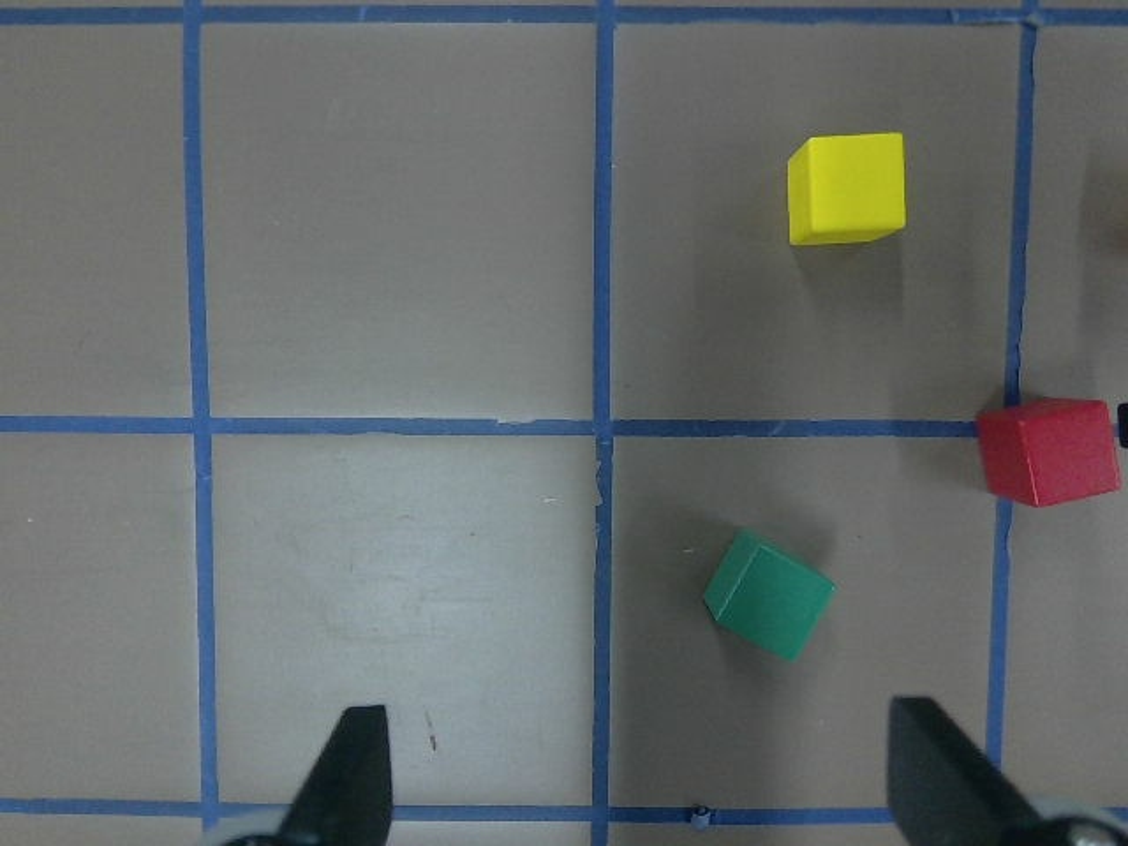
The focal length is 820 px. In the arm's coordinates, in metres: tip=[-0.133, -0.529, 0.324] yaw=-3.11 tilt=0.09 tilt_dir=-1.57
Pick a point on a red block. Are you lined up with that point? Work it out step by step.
Red block: at (1049, 452)
Going straight down, the gripper lands at: (593, 511)
Error right in the image ≈ 0.243 m
Error up in the image ≈ 0.034 m
Image right, in the arm's axes = (cos(yaw), sin(yaw)) = (cos(-3.11), sin(-3.11)) = (-1.000, -0.032)
Image up, in the arm's axes = (-sin(yaw), cos(yaw)) = (0.032, -1.000)
Move = error right × image right + error up × image up = 0.243 × (-1.000, -0.032) + 0.034 × (0.032, -1.000) = (-0.242, -0.042) m
Goal = tip + move = (-0.133, -0.529) + (-0.242, -0.042) = (-0.375, -0.571) m
Distance to move = √((-0.242)² + (-0.042)²) = 0.246 m
Lined up (within 0.02 m)? 0.246 ≥ 0.02, so no
